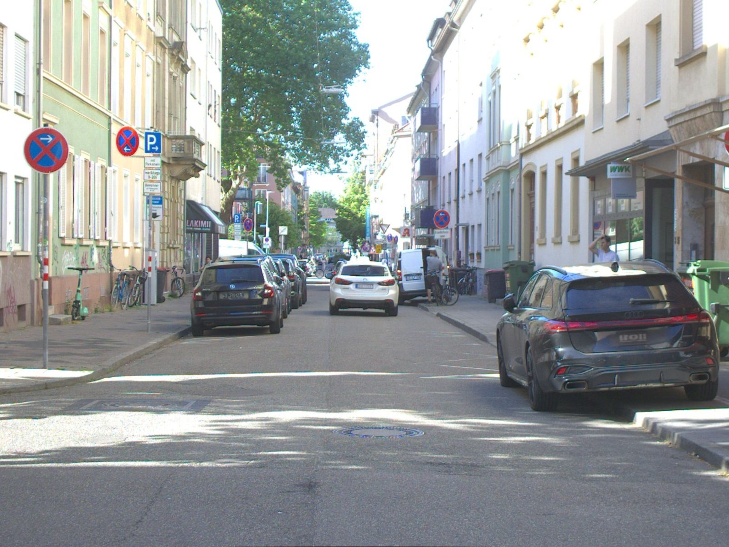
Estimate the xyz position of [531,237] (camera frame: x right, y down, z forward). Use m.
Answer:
(5.25, -1.13, 49.08)

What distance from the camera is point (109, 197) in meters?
38.4

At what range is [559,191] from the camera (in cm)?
4307

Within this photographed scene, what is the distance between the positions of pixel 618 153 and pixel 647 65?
366 cm

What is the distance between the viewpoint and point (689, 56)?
2565cm

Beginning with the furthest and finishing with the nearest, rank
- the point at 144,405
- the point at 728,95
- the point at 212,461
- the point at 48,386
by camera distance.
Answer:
the point at 728,95 → the point at 48,386 → the point at 144,405 → the point at 212,461

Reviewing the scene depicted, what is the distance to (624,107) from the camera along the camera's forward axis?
32030 millimetres

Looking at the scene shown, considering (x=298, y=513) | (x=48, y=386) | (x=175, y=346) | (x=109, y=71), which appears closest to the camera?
(x=298, y=513)

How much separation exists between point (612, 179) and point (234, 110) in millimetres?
46904

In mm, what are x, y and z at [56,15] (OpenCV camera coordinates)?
(-6162, -5123, 31130)

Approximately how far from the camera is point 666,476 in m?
11.2

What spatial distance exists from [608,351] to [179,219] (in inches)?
1541

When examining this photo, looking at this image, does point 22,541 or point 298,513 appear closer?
point 22,541

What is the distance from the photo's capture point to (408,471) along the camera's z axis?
10.9 metres

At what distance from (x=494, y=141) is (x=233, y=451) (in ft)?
167

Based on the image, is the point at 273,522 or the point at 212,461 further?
the point at 212,461

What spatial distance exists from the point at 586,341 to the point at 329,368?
239 inches

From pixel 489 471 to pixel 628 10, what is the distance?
71.3 feet

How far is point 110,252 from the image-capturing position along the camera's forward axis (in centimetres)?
3873

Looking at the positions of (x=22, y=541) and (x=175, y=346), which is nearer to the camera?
(x=22, y=541)

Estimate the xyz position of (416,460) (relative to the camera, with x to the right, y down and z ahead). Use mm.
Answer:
(387, 1374, 11594)

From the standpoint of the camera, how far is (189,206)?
55760 millimetres

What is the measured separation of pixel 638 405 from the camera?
15.6 m
